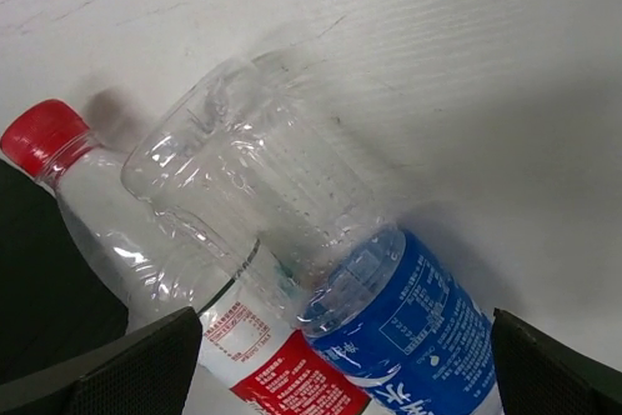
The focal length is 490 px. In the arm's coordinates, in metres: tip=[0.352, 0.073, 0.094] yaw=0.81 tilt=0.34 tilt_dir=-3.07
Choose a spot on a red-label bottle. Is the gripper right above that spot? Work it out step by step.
Red-label bottle: pixel (279, 376)
Where the gripper would land: (400, 188)
Offset right in the picture ≈ -0.041 m
Offset up in the picture ≈ -0.070 m
Picture right, in the arm's axes = (cos(yaw), sin(yaw)) = (cos(0.81), sin(0.81)) = (0.689, 0.724)
Picture up, in the arm's axes = (-sin(yaw), cos(yaw)) = (-0.724, 0.689)
Move = offset right × picture right + offset up × picture up = -0.041 × (0.689, 0.724) + (-0.070) × (-0.724, 0.689) = (0.022, -0.078) m
Goal = tip + move = (0.352, 0.073) + (0.022, -0.078) = (0.374, -0.005) m
Distance to move = √(0.022² + (-0.078)²) = 0.081 m
Lined up (within 0.02 m)? 0.081 ≥ 0.02, so no
